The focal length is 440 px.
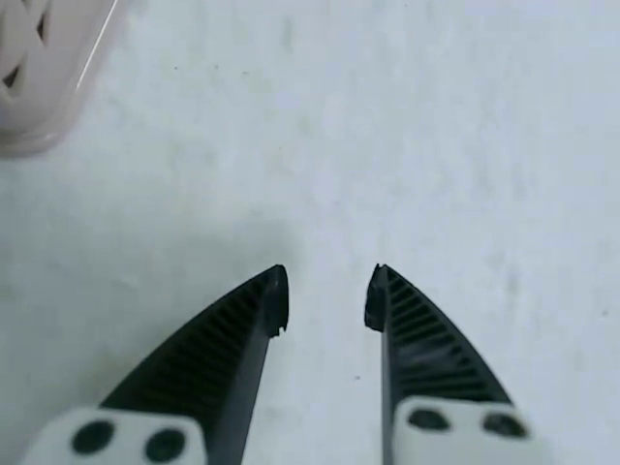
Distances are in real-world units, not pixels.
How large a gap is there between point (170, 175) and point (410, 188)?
4.39 inches

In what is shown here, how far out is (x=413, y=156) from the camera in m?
0.22

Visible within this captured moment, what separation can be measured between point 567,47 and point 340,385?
24.8 centimetres

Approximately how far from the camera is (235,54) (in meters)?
0.20

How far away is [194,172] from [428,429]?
14.2 cm

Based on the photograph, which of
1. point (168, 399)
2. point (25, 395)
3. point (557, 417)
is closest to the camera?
point (168, 399)

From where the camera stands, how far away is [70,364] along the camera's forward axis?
0.15 metres

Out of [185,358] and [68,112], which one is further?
[68,112]

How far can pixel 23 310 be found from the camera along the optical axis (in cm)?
15.5

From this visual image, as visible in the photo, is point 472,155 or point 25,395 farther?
point 472,155

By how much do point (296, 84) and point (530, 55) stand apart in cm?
15.0

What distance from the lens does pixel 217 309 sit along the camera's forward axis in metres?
0.11

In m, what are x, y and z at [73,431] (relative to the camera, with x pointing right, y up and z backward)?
(-0.041, -0.033, -0.073)

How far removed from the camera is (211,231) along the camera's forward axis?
7.11 inches

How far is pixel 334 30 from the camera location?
0.732 ft

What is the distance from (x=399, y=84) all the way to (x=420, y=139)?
0.03 meters

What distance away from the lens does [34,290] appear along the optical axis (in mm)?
157

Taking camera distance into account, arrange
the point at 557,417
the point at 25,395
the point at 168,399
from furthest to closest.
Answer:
the point at 557,417, the point at 25,395, the point at 168,399

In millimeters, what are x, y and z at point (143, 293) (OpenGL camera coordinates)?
(-67, -23, -168)

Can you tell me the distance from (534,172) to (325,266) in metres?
0.13

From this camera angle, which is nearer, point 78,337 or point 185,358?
point 185,358

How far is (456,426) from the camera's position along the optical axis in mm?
76

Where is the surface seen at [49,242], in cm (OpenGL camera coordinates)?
(-10.0, -0.4, -16.2)
